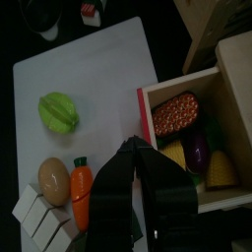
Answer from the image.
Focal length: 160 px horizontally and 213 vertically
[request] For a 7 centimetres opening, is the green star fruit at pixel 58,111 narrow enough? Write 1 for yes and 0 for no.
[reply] 1
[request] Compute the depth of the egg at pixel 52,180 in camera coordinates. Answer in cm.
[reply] Around 22.7 centimetres.
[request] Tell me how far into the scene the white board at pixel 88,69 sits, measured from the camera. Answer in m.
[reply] Around 0.304 metres.
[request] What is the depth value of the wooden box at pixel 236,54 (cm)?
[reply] Around 16.7 centimetres.
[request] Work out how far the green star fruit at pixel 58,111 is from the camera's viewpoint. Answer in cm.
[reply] Around 24.5 centimetres.
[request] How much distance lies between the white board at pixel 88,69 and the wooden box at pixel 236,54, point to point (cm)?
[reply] Around 24.1 centimetres.
